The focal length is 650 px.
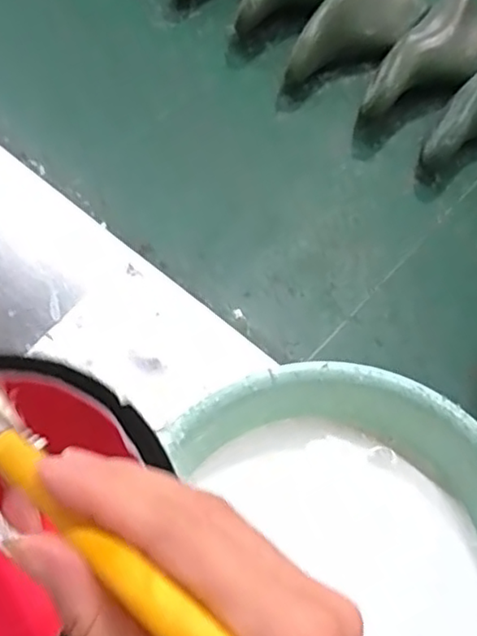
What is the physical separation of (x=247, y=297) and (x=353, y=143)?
23.2 cm

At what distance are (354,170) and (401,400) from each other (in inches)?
12.80

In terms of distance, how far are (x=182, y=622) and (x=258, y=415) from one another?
344mm

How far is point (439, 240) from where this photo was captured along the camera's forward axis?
2.262 ft

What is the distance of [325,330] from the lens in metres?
0.643

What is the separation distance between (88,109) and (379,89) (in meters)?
0.312

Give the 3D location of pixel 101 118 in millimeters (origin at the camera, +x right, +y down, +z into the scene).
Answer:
(-146, -212, 723)

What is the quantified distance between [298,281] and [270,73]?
0.895 feet

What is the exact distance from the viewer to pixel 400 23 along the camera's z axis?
0.746 m

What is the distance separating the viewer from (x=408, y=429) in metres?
0.498

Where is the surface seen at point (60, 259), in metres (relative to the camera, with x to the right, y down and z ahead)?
(-0.167, -0.053, 0.627)

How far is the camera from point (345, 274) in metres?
0.665

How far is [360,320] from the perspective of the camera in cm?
65.3

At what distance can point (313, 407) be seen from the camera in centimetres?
50.8

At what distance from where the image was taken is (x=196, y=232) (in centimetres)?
66.9

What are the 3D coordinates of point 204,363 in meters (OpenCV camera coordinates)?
(-0.030, 0.044, 0.600)

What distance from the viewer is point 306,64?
0.737m
